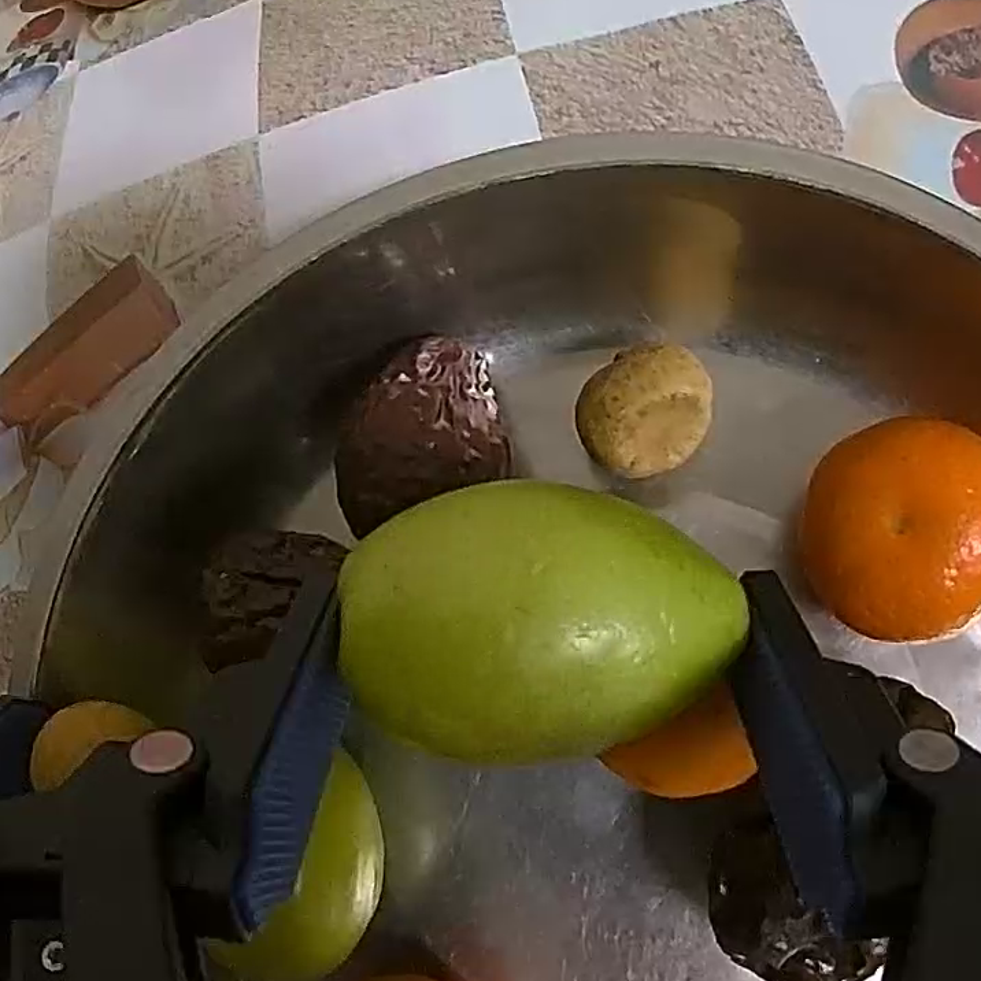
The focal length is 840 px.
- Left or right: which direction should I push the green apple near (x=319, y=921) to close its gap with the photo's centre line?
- Right.
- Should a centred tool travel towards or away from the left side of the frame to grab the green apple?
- Towards.
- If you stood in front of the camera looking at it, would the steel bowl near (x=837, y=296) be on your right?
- No.
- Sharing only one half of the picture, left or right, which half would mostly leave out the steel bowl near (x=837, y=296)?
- Left.
